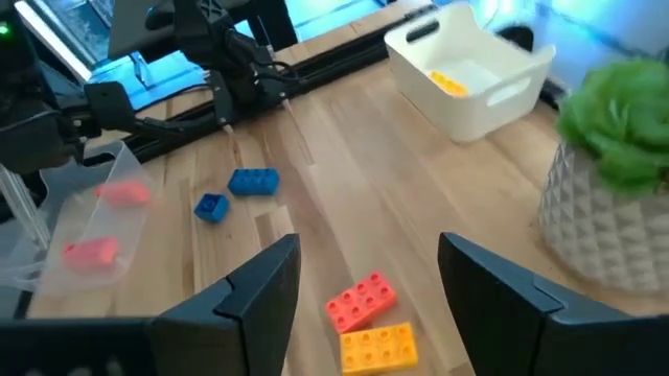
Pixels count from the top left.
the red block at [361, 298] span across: 4 cm.
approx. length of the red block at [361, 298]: 6 cm.
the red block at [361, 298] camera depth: 32 cm.
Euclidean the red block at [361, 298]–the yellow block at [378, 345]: 5 cm.
